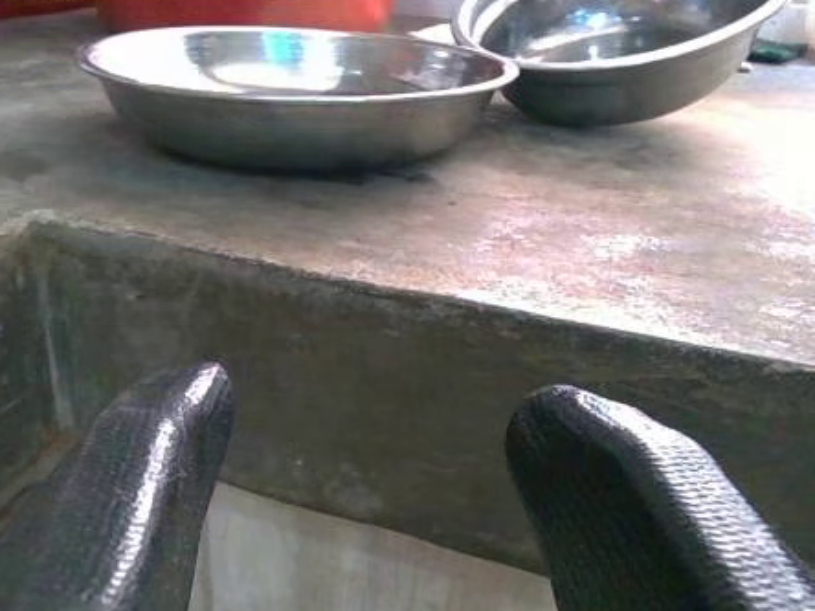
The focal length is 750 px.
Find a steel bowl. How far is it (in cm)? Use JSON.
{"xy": [395, 109], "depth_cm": 22.6}
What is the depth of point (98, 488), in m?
0.07
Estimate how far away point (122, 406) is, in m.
0.08
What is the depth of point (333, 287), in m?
0.18
